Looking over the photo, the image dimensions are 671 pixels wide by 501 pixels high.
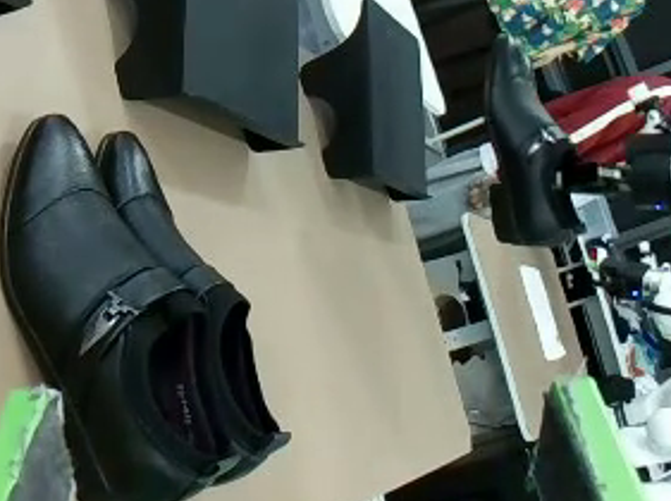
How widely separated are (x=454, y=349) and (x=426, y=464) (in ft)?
4.21

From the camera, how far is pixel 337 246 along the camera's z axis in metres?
1.04

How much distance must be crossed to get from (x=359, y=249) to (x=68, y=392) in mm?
632

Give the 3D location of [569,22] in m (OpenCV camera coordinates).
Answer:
(0.905, -0.862, 3.164)

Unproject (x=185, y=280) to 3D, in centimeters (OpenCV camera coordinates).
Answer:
(-10.1, 2.1, 57.8)

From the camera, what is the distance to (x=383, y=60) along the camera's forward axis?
3.714 feet

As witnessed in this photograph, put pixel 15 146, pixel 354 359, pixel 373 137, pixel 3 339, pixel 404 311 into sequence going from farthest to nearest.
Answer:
pixel 404 311 → pixel 373 137 → pixel 354 359 → pixel 15 146 → pixel 3 339

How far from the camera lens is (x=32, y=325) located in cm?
51.6

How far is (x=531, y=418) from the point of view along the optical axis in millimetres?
2135

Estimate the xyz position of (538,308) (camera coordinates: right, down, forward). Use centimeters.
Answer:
(61.5, 18.3, 258.4)

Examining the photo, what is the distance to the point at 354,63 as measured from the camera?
3.618 feet

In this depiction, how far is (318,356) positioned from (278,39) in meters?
0.33

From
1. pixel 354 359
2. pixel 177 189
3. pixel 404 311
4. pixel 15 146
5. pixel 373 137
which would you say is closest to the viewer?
pixel 15 146

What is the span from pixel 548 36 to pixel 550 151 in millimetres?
2338

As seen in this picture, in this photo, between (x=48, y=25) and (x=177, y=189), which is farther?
(x=177, y=189)

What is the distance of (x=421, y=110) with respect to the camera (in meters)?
1.24

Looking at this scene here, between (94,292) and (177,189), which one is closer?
(94,292)

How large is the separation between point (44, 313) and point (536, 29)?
297.7 cm

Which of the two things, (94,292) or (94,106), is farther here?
(94,106)

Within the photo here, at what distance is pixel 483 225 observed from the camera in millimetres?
2284

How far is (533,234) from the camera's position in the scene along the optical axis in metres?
1.04

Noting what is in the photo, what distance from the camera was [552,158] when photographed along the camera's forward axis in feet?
3.40

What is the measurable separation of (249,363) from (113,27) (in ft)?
1.11
